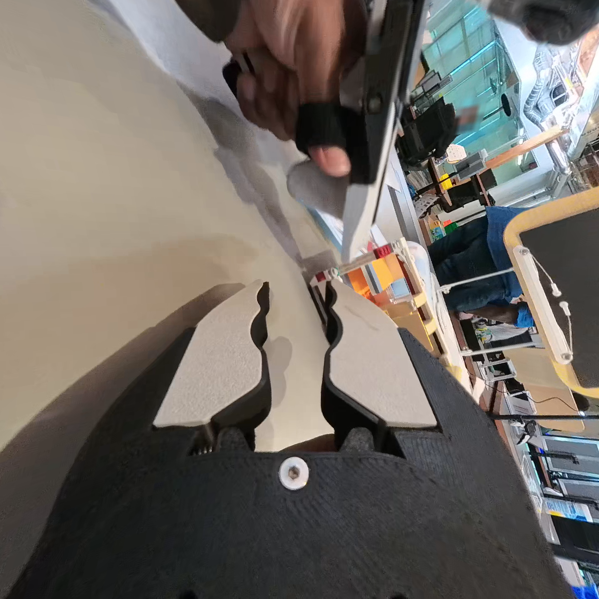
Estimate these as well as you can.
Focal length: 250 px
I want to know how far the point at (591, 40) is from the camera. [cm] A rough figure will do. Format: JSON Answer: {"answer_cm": 382}
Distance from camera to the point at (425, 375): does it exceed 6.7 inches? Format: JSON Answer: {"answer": false}
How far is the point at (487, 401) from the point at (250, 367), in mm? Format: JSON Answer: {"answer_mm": 1878}
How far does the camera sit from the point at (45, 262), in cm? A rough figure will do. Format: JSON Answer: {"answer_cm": 9}
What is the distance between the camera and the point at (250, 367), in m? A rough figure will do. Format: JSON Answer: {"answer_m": 0.08}
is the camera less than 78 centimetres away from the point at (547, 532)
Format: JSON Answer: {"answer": false}
